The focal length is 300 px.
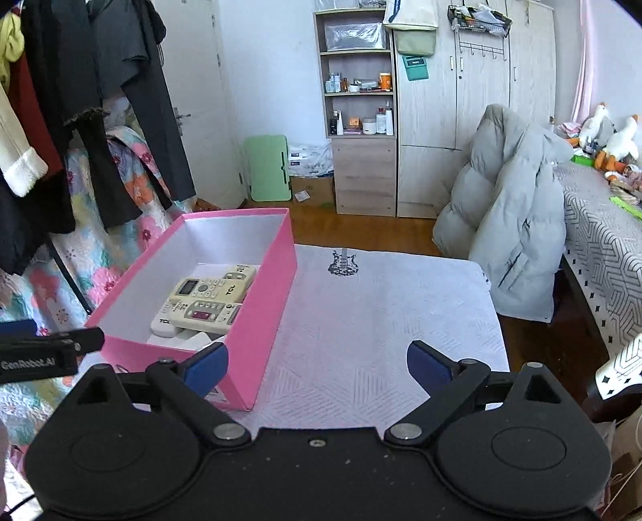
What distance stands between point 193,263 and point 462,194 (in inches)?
34.65

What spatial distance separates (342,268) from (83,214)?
2.723ft

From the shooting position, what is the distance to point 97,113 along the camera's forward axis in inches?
27.10

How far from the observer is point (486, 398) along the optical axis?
0.079 metres

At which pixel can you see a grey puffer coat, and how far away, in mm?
(513, 224), 678 mm

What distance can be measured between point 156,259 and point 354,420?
1.224ft

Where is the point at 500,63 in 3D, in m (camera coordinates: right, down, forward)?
(1.128, -1.340, 1.245)

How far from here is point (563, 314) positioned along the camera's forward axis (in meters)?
0.736

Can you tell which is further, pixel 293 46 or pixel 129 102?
pixel 293 46

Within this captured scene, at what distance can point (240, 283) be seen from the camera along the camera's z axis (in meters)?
0.439

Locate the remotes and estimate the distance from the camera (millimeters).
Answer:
[206, 299], 414 millimeters

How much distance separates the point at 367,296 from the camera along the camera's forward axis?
0.442m

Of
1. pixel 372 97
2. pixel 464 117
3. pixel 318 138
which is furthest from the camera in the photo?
pixel 318 138

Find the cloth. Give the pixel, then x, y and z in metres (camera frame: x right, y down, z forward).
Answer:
[381, 320], at (0.085, 0.058, 0.402)

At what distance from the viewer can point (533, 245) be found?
695 mm

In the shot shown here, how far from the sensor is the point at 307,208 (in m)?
2.375

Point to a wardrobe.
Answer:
[481, 100]

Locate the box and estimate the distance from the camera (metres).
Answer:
(263, 320), 0.349 metres

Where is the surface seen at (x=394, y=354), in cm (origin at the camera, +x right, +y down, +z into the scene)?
(9.3, 9.3, 35.4)

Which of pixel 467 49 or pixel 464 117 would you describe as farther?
pixel 464 117

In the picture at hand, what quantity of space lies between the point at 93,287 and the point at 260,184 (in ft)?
6.344

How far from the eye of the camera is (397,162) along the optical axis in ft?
6.175
